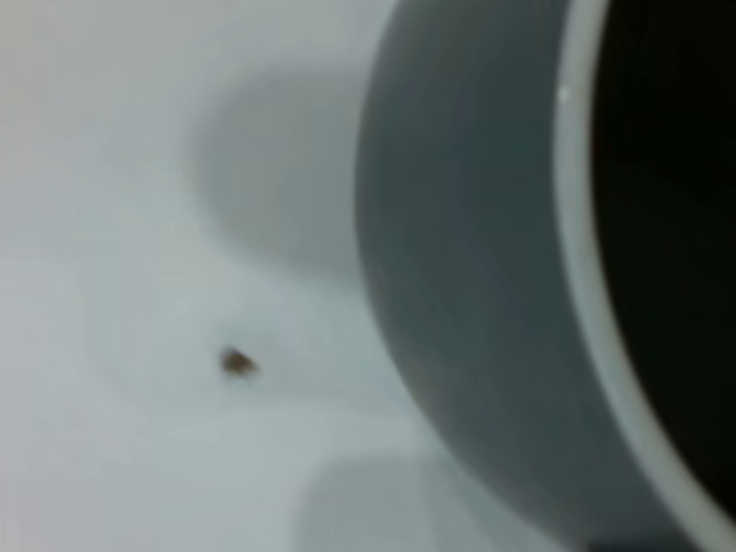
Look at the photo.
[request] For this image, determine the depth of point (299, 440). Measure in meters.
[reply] Roughly 0.173 meters.
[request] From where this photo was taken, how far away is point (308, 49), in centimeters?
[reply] Point (308, 49) sits about 17.1 centimeters away.
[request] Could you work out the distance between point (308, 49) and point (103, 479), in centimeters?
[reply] About 6.8 centimeters apart.
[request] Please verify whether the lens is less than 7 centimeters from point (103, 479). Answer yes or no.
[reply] No
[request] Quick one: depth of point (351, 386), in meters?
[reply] Around 0.173 meters.
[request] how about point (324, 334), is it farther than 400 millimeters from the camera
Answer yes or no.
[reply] No
